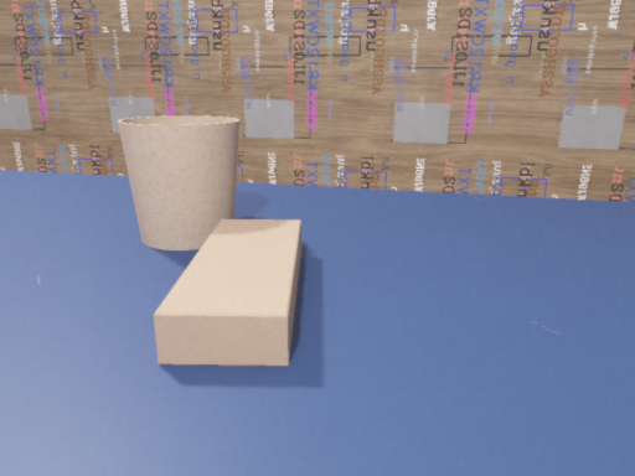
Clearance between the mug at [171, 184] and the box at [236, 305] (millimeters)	14
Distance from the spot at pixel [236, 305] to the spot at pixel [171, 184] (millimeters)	153
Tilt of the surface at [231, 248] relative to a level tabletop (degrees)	0
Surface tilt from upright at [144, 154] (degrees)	5
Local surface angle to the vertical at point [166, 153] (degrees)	5
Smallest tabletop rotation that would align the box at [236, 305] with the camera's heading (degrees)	0
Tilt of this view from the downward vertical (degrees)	72
